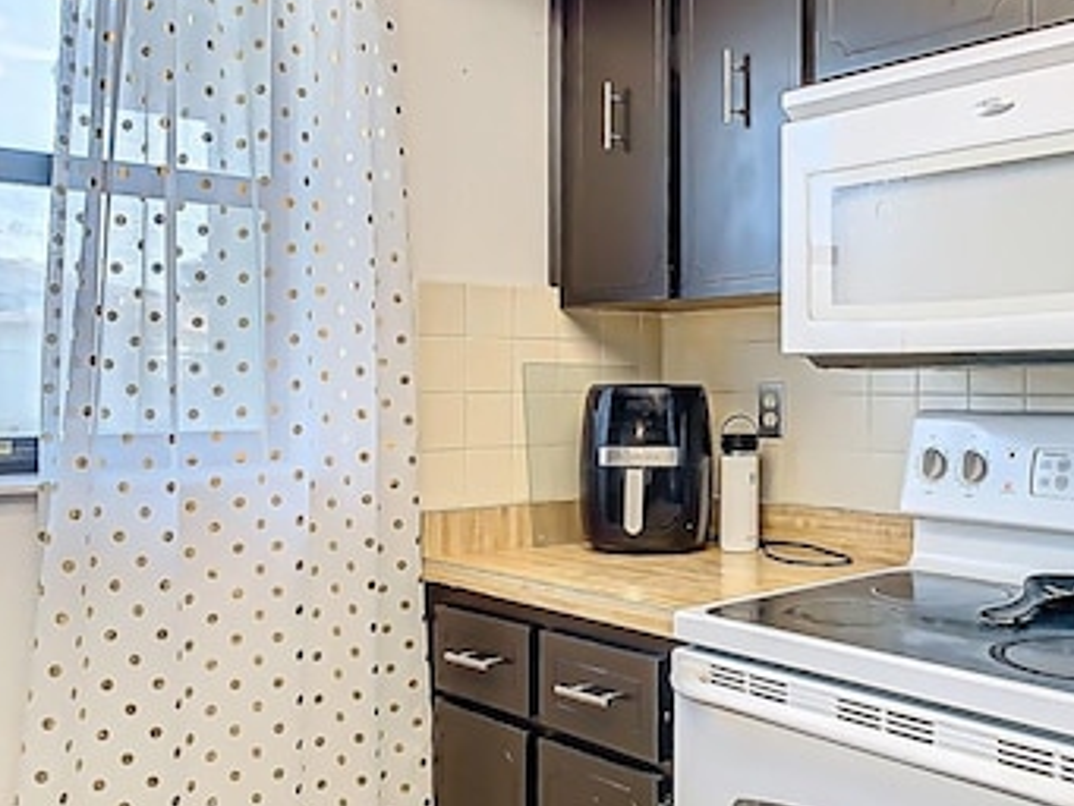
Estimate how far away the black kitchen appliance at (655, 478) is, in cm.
226.0
